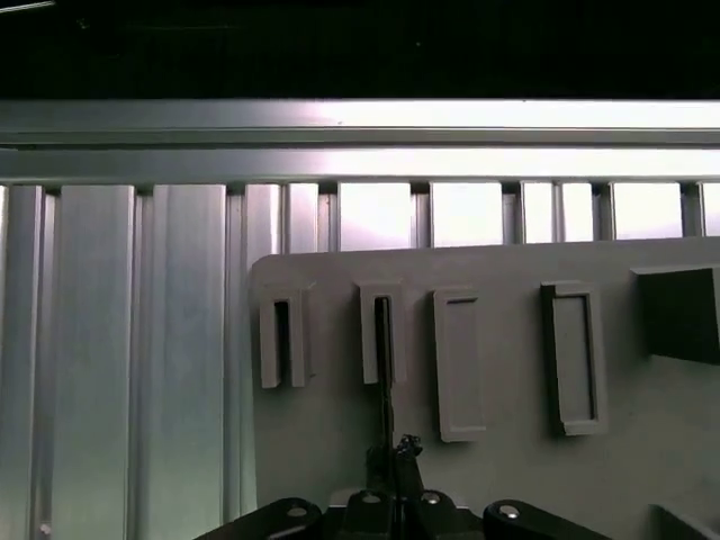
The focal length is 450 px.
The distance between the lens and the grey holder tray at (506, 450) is 18.1 centimetres.
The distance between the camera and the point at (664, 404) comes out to 18.2 centimetres.
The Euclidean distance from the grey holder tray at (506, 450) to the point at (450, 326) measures 5.7 centimetres.
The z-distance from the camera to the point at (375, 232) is 19.0 centimetres.
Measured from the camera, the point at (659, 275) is 17.2 centimetres away.
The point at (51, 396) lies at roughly 18.4 centimetres from the camera.
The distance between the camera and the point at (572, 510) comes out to 18.0 centimetres.
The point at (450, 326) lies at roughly 17.4 centimetres from the camera.
